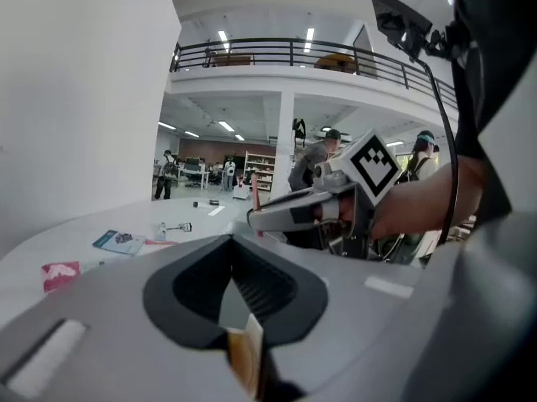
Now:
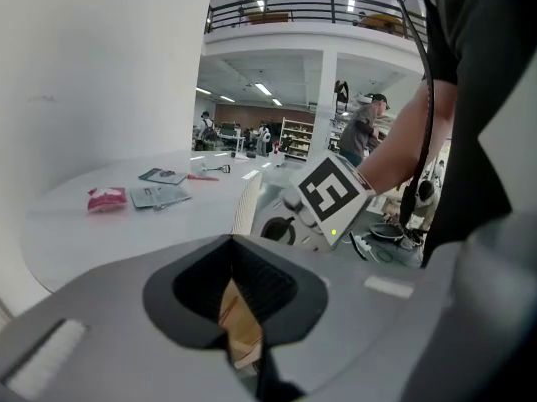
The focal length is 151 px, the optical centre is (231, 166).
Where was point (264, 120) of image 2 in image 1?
[228, 154]
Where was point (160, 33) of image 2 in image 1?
[121, 78]
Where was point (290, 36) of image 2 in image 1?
[251, 78]
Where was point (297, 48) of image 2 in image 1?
[258, 89]
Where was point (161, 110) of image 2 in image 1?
[118, 161]
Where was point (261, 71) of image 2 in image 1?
[224, 109]
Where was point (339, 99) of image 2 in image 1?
[297, 136]
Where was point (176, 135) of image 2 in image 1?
[134, 186]
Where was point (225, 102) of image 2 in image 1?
[189, 137]
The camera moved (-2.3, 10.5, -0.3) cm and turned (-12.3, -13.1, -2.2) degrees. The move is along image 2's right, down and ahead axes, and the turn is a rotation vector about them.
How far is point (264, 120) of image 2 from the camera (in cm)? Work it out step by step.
In image 1: (228, 154)
Lens distortion: small
Corrected for the turn = (228, 154) rotated by (12.3, 13.1, 2.2) degrees = (265, 120)
Shift in x = 265 - 264 = 1 px, too small to triangulate
Estimated depth ≈ 531.3 cm
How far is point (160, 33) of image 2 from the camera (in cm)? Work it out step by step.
In image 1: (121, 78)
Lens distortion: too large to triangulate
Estimated depth ≈ 57.5 cm
